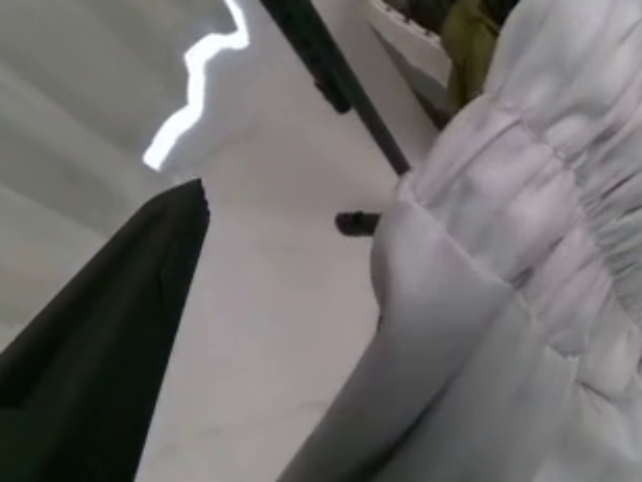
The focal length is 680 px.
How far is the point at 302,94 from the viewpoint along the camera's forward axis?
148.6 centimetres

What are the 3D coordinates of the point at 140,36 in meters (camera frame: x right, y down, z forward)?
(-0.359, -0.416, 1.413)

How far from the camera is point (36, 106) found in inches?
47.76

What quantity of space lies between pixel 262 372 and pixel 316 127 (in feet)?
1.695

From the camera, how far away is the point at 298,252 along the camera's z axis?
133.8 centimetres

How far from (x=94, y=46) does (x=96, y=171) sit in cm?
23.3

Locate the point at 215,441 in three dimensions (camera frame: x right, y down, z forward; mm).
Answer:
(-184, 359, 1260)

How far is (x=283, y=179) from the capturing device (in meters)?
1.420

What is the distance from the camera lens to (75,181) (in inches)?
51.69

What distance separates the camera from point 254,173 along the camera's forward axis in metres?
1.459

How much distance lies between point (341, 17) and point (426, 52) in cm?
70.6

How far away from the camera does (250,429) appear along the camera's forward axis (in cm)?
123.9

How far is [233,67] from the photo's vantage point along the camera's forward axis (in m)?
1.595

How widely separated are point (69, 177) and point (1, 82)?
0.215 metres

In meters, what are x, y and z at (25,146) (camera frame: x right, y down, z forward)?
(-0.493, -0.162, 1.213)

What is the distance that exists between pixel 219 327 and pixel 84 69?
0.542 m

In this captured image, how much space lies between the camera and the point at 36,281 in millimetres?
1298
